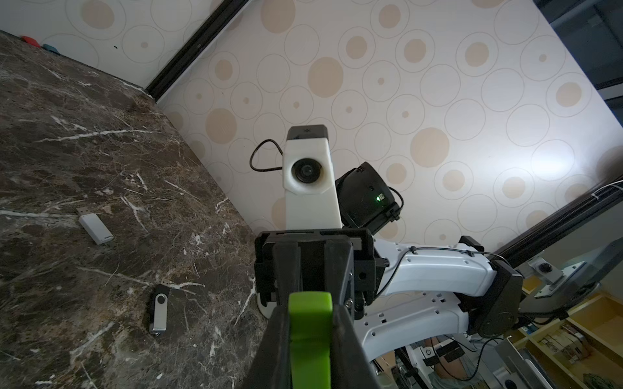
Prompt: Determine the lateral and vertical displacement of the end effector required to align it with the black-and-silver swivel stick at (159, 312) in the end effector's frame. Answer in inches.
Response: 7.8 in left / 6.8 in down.

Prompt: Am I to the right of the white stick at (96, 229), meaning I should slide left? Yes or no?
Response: Yes.

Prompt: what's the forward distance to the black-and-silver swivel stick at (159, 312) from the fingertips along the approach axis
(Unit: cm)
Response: 12.8 cm.

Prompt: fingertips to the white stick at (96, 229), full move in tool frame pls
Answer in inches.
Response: 11.2 in left / 3.2 in down / 7.0 in forward.

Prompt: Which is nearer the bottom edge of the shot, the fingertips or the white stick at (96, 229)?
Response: The fingertips.

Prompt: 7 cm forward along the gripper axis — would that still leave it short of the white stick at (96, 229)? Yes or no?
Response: Yes.

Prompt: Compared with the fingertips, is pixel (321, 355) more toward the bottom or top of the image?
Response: Bottom.

